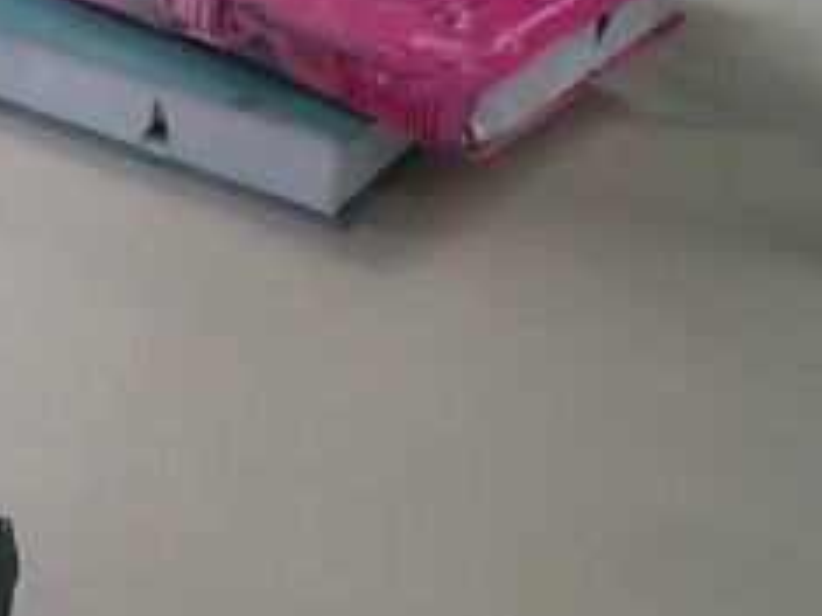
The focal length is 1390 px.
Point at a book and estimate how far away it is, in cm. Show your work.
Position in the image: (134, 89)
Edge pixels: (154, 159), (195, 47)
Size in pixels = √((195 - 154)² + (159 - 47)²) = 119 px
Actual size ≈ 3.8 cm
Depth = focal length · actual size / size in pixels = 1390 · 3.8 / 119 = 44.4 cm
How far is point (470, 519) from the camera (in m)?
0.33
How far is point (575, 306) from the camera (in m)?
0.41
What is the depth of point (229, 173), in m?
0.44
